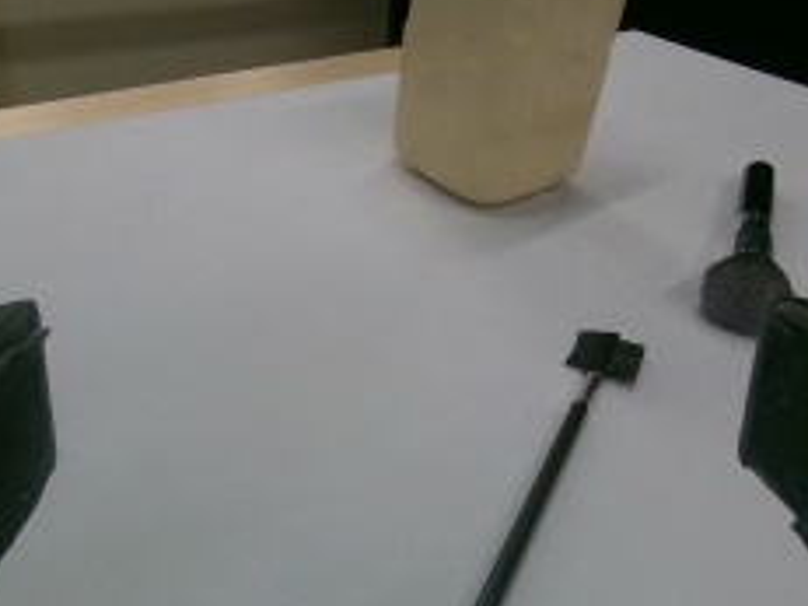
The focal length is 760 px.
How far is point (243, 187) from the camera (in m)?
0.38
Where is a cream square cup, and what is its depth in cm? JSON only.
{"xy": [508, 71], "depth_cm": 33.4}
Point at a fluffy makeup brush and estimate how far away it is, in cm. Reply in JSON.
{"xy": [750, 260], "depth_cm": 30.2}
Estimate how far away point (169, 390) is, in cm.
25.8
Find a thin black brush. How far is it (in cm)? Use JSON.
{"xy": [533, 520], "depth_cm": 21.7}
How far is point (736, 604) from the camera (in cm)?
20.3
